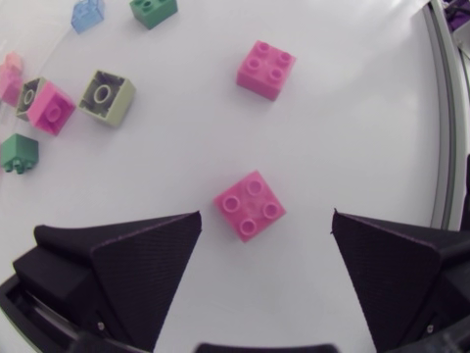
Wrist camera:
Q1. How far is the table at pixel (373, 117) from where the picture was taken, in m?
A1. 0.173 metres

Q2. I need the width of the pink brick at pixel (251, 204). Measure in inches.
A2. 1.2 inches

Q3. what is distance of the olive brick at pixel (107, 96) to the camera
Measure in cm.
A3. 11.4 centimetres

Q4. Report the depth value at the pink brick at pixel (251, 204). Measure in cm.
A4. 12.5 centimetres

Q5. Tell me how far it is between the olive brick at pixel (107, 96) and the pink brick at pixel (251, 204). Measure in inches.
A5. 4.6 inches

